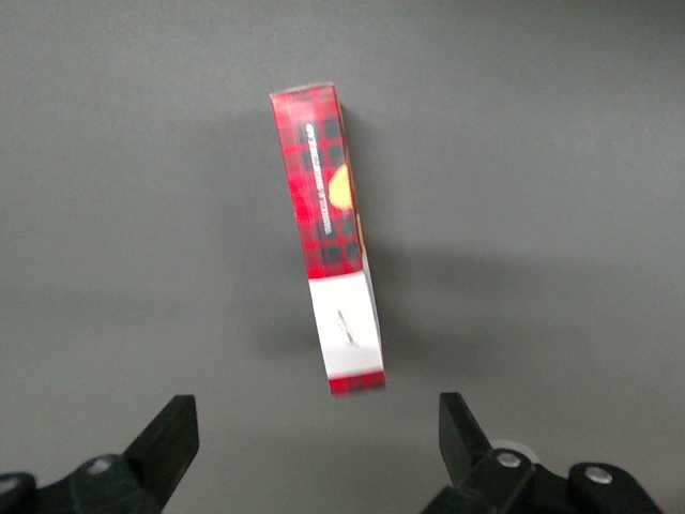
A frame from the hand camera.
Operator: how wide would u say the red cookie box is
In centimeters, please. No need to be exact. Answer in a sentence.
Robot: For the red cookie box, the width is 4 centimetres.
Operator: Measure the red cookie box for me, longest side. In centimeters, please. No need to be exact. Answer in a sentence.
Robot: The estimate for the length of the red cookie box is 21 centimetres.
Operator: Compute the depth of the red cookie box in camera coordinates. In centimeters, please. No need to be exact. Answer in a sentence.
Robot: The camera sees the red cookie box at a depth of 28 centimetres.
